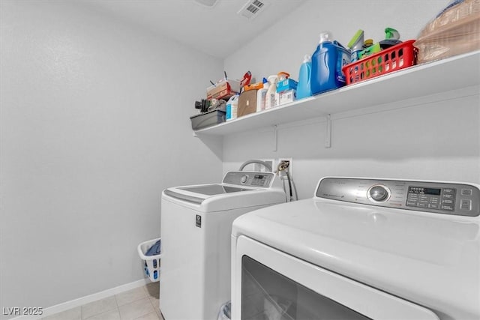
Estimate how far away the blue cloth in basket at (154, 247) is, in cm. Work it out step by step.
Edge pixels: (145, 254), (160, 240)
True span ≈ 20.4 cm
Span in pixels = √((160 − 145)² + (254 − 240)²) = 21 px
Focal length ≈ 200 px
Depth = focal length × true span ÷ span in pixels = 200 × 20.4 ÷ 21 = 194.3 cm
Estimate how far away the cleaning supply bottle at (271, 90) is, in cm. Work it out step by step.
Edge pixels: (273, 75), (269, 108)
True span ≈ 25.4 cm
Span in pixels = √((273 − 269)² + (108 − 75)²) = 33 px
Depth = focal length × true span ÷ span in pixels = 200 × 25.4 ÷ 33 = 153.9 cm
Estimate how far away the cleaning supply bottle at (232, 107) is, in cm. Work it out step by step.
Edge pixels: (233, 95), (230, 119)
True span ≈ 22.7 cm
Span in pixels = √((233 − 230)² + (119 − 95)²) = 24 px
Depth = focal length × true span ÷ span in pixels = 200 × 22.7 ÷ 24 = 189.2 cm
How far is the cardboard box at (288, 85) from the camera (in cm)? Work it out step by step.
Edge pixels: (276, 86), (298, 83)
True span ≈ 15.0 cm
Span in pixels = √((298 − 276)² + (86 − 83)²) = 22 px
Depth = focal length × true span ÷ span in pixels = 200 × 15.0 ÷ 22 = 136.4 cm
